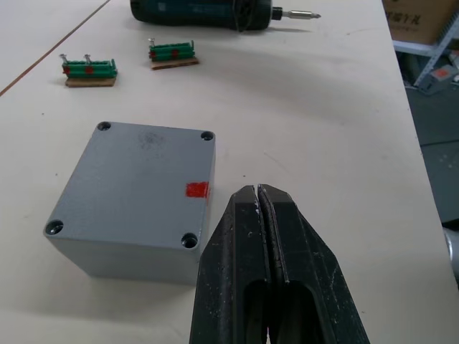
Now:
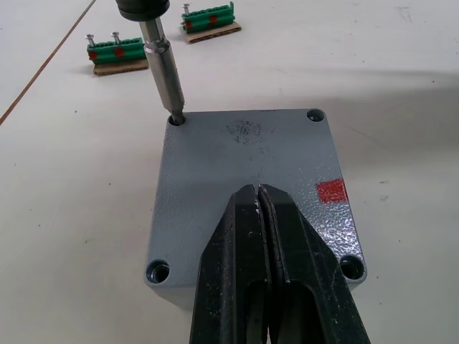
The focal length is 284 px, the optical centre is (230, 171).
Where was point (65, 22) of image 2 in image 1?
[53, 39]
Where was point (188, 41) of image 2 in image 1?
[152, 68]
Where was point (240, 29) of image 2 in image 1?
[198, 63]
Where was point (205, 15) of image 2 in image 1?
[168, 48]
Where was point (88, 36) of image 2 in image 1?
[62, 55]
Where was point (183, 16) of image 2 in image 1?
[150, 47]
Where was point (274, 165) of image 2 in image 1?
[160, 168]
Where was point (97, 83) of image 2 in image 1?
[66, 93]
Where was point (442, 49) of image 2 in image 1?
[360, 100]
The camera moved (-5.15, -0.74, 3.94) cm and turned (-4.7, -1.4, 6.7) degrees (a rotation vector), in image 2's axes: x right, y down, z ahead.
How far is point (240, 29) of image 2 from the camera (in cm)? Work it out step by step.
In image 1: (198, 63)
Lens distortion: small
Corrected for the turn = (198, 63) rotated by (4.7, 1.4, -6.7) degrees = (190, 40)
Parallax in x = 190 − 240 = -50 px
Pixels from centre = 190 − 230 = -40 px
Depth = (focal length × move right − pixels from centre × move ahead) / parallax = (284 × (-5.15) − (-40) × 3.94) / (-50) = (-1462.6 − (-157.6)) / (-50) = -1305 / (-50) = 26.1 cm
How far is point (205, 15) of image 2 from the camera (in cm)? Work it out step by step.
In image 1: (168, 48)
Lens distortion: small
Corrected for the turn = (168, 48) rotated by (4.7, 1.4, -6.7) degrees = (157, 28)
Parallax in x = 157 − 205 = -48 px
Pixels from centre = 157 − 230 = -73 px
Depth = (focal length × move right − pixels from centre × move ahead) / parallax = (284 × (-5.15) − (-73) × 3.94) / (-48) = (-1462.6 − (-287.62)) / (-48) = -1174.98 / (-48) = 24.5 cm
